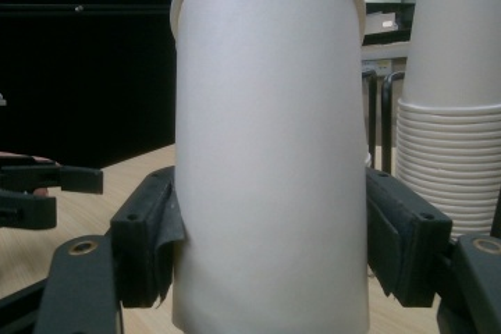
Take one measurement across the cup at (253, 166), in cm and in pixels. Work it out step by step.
Actual span: about 4.9 cm
Edge pixels: (176, 167), (364, 166)
Span in the image = sqrt((364 - 176)^2 + (167 - 166)^2) = 188 px
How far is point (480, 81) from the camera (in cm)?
17.1
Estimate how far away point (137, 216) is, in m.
0.067
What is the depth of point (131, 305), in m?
0.070
